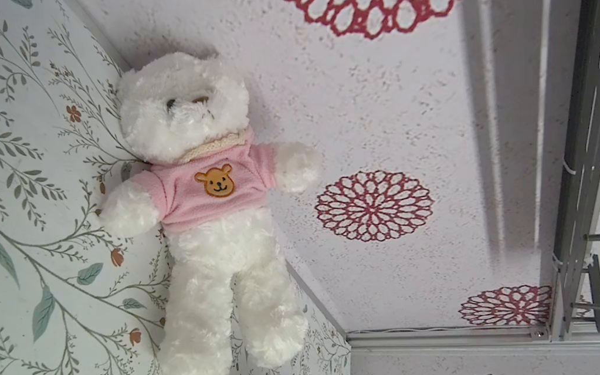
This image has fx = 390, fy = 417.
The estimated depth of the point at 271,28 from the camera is 413 mm.
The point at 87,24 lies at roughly 372 mm from the camera.
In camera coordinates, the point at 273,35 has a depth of 419 mm.
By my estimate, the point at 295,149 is 402 mm from the camera.
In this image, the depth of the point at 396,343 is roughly 916 mm.
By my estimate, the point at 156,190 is 354 mm from the camera.
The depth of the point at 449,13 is 400 mm.
